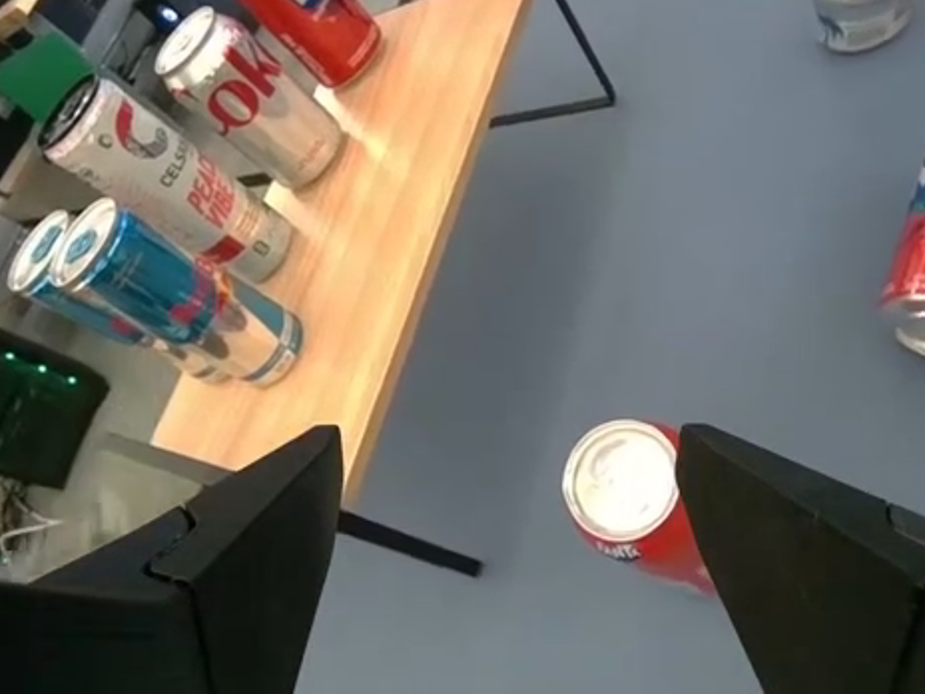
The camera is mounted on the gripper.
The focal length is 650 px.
Q: A curtain is lowered over the photo from its top edge. Which of the red can seen at <304, 6> or the slim blue can seen at <188, 302> gets covered first? Answer in JSON.
A: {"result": "the red can"}
Q: After a quarter turn clockwise of the image, which of the slim blue can seen at <188, 302> or the red can seen at <304, 6> lies closer to the right edge? Answer in JSON.
A: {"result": "the red can"}
